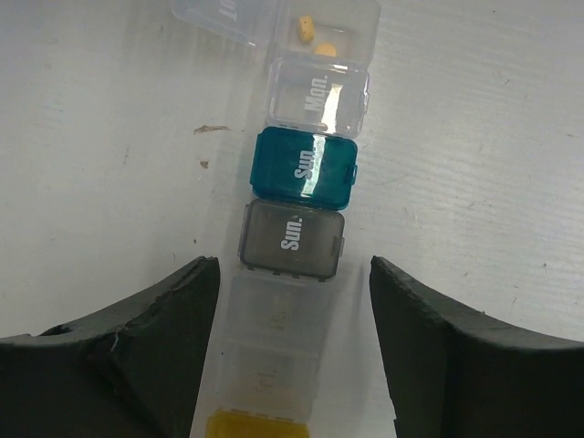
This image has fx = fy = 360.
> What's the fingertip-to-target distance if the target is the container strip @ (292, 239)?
I estimate 1.5cm.
